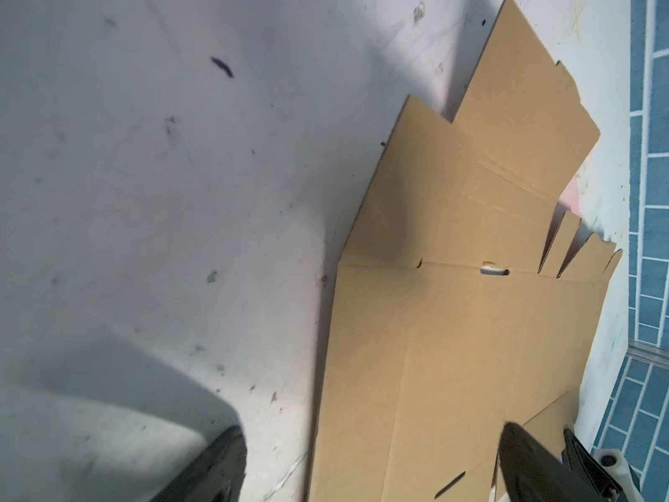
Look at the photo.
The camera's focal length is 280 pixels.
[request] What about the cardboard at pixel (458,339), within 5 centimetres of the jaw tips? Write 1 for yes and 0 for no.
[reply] 0
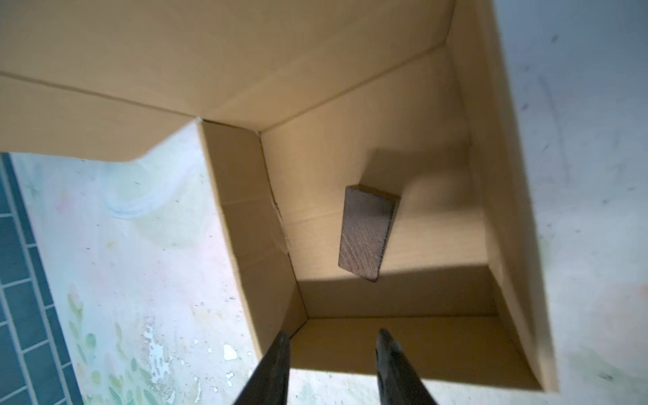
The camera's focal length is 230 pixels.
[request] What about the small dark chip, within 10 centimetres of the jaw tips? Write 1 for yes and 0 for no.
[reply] 1
